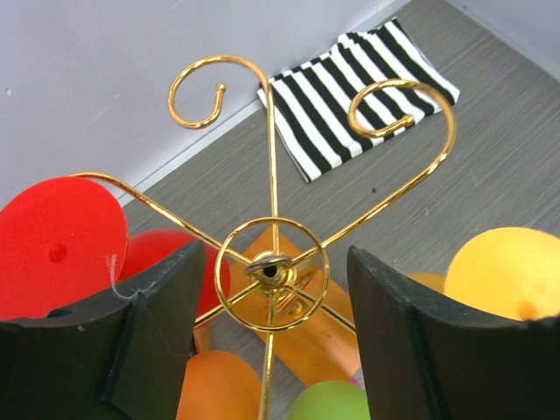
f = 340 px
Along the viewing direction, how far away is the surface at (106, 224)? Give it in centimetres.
16.0
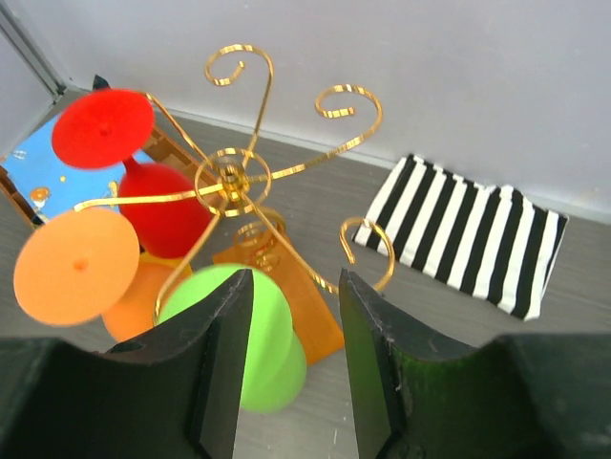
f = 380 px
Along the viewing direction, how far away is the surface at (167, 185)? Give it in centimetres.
33.8
